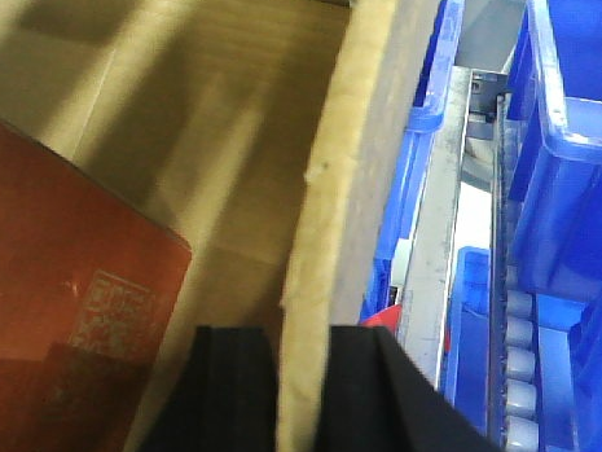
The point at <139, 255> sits 24.2 cm from the camera.
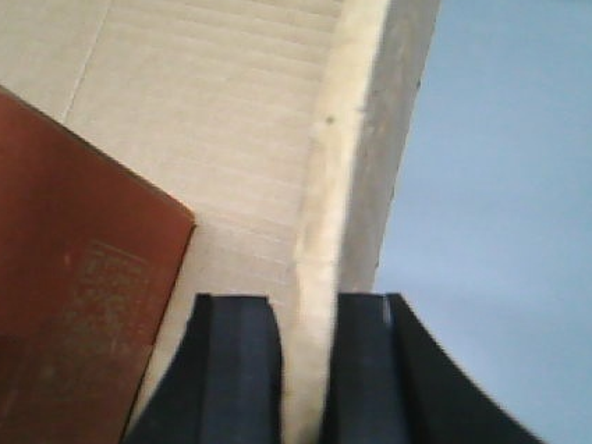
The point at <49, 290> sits 20.9 cm from the camera.
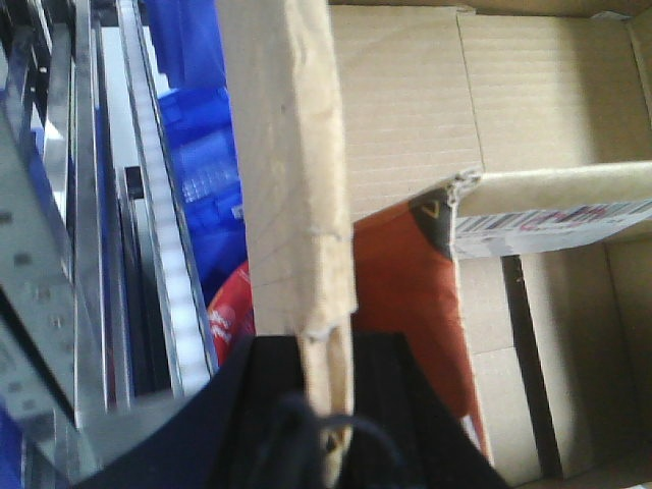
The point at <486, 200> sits 18.0 cm from the camera.
